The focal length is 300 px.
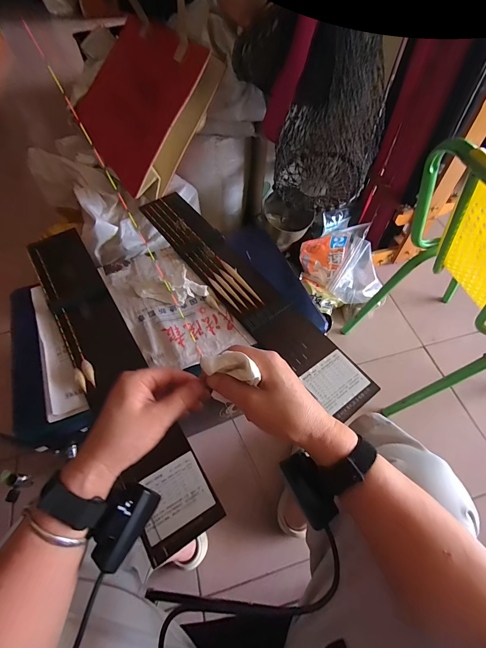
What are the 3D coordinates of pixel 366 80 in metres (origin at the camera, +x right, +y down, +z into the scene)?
(0.263, -0.518, 0.646)

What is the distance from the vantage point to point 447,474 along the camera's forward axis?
0.33 m

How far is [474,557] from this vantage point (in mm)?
241

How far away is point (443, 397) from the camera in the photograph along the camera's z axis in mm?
897

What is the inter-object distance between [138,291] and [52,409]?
0.24 m

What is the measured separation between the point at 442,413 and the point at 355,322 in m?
0.36

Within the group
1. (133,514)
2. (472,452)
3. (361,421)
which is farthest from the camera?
(472,452)

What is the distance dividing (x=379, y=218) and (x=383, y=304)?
0.31 meters

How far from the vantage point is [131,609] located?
0.34m

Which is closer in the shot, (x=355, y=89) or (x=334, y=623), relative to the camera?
(x=334, y=623)

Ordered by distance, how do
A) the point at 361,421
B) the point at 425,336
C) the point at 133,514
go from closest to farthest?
the point at 133,514 → the point at 361,421 → the point at 425,336

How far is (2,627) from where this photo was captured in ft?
0.73

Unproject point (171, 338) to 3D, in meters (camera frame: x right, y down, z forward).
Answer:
(-0.120, 0.024, 0.510)

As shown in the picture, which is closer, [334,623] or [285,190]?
[334,623]

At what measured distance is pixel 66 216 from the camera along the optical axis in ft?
3.31

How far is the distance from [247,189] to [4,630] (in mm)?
1151

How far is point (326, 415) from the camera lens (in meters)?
0.29

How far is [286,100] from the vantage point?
0.69m

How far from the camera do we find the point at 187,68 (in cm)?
71.0

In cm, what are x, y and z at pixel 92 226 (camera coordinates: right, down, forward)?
(-39.8, -25.9, 80.4)

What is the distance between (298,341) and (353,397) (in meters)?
0.12

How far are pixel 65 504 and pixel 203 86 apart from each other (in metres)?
0.81
